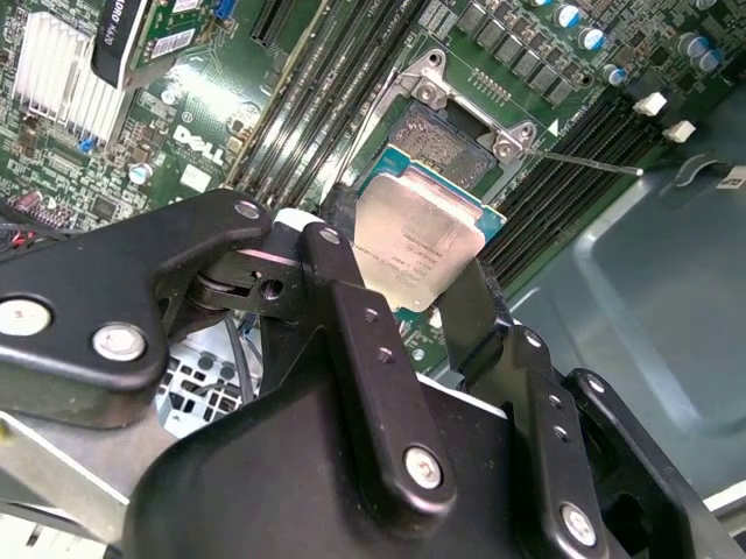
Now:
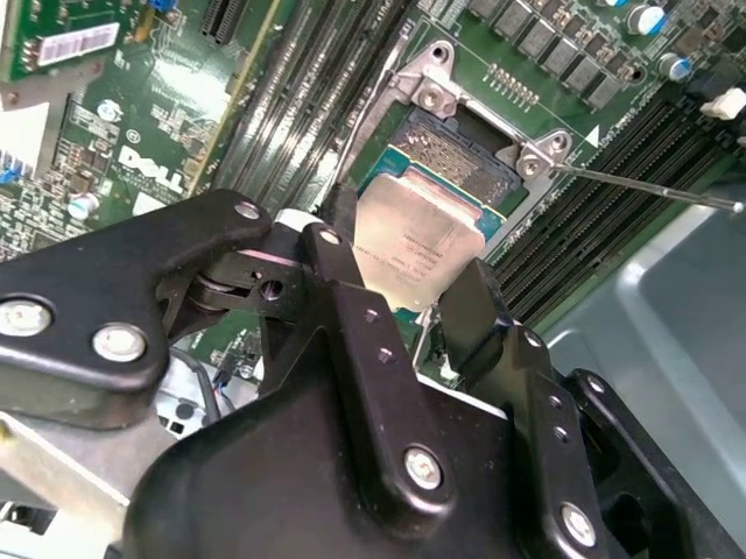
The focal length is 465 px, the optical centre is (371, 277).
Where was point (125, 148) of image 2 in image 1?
[179, 127]
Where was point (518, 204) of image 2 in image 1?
[494, 181]
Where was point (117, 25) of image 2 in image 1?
[193, 30]
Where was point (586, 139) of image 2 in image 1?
[548, 129]
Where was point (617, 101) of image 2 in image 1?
[571, 100]
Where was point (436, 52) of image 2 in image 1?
[432, 58]
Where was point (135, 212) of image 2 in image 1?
[182, 181]
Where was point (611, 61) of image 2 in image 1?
[566, 68]
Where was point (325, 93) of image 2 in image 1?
[344, 87]
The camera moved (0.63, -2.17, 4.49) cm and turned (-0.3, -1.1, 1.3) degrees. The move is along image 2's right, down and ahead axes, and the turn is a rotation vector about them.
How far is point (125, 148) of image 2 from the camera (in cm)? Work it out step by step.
In image 1: (179, 127)
Lens distortion: small
With the camera's turn undone = (179, 127) rotated by (0.3, 1.1, -1.3) degrees = (186, 130)
Disparity in x = 186 - 125 = 61 px
Pixels from centre = 186 - 371 = -185 px
Depth = (focal length * move right - pixels from centre * move ahead) / disparity = (465 * 0.63 - (-185) * 4.49) / 61 = (292.95 - (-830.65)) / 61 = 1123.6 / 61 = 18.4 cm
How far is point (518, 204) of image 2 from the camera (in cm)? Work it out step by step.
In image 1: (494, 181)
Lens distortion: small
With the camera's turn undone = (494, 181) rotated by (0.3, 1.1, -1.3) degrees = (501, 175)
Disparity in y = 175 - 204 = -29 px
Pixels from centre = 175 - 277 = -102 px
Depth = (focal length * move down - pixels from centre * move ahead) / disparity = (465 * (-2.17) - (-102) * 4.49) / (-29) = (-1009.05 - (-457.98)) / (-29) = -551.07 / (-29) = 19.0 cm
